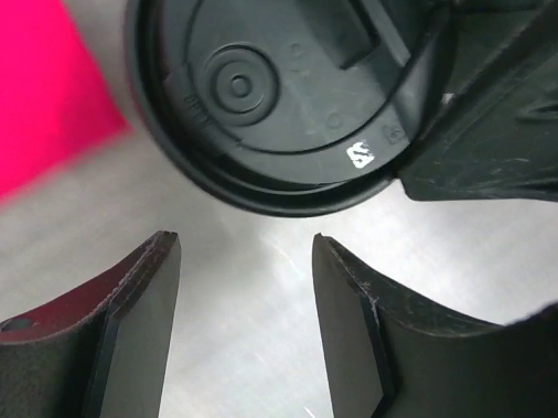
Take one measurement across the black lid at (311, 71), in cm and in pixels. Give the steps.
Actual size ≈ 7.7 cm
Opposite edges: (129, 71), (449, 71)
Apparent size = 449 − 129 = 320 px
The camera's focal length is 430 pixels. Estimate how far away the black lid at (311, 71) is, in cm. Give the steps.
Distance from the camera = focal length × actual size ÷ apparent size = 430 × 7.7 ÷ 320 = 10.3 cm
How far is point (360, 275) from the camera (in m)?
0.105
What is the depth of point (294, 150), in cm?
10.0
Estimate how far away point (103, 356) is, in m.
0.076
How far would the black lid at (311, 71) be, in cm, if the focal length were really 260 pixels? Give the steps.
Distance from the camera = focal length × actual size ÷ apparent size = 260 × 7.7 ÷ 320 = 6.3 cm
